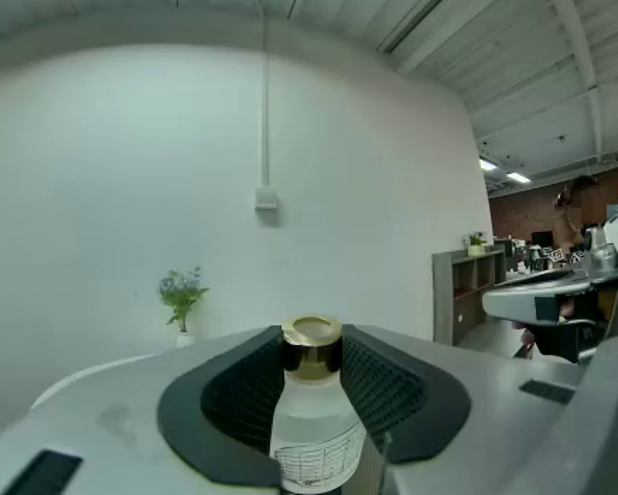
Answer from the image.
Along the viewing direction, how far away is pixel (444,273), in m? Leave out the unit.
1.104
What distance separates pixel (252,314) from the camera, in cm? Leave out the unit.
81.6
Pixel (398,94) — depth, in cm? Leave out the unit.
118.5
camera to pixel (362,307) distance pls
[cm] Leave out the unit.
99.5
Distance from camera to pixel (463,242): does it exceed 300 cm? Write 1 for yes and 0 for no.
0
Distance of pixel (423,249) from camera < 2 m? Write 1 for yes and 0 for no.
1
